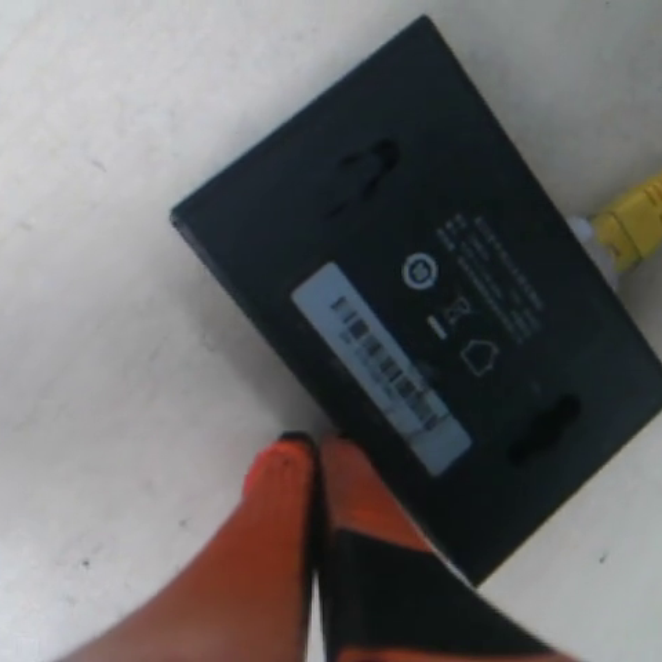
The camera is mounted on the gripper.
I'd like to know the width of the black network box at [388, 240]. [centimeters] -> 5.0 cm
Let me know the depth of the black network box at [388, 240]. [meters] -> 0.106 m
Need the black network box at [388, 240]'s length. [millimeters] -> 77 mm
